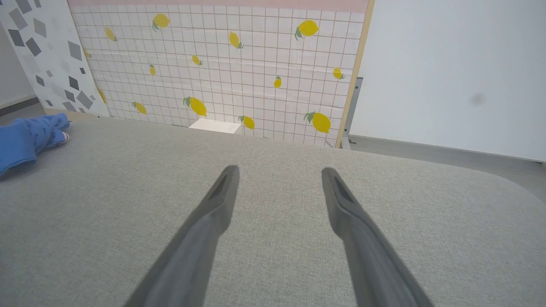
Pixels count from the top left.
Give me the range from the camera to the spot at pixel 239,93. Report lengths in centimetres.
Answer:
Approximately 88.0 centimetres
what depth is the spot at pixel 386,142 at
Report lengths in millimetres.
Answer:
Approximately 1026 millimetres
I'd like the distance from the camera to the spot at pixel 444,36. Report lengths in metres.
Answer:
Approximately 0.758 metres
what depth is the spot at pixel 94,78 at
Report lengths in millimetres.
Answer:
Approximately 1005 millimetres
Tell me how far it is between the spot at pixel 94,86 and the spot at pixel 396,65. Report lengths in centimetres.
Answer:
Approximately 142.5 centimetres
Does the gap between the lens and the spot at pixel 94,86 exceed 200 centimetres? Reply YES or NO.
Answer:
NO
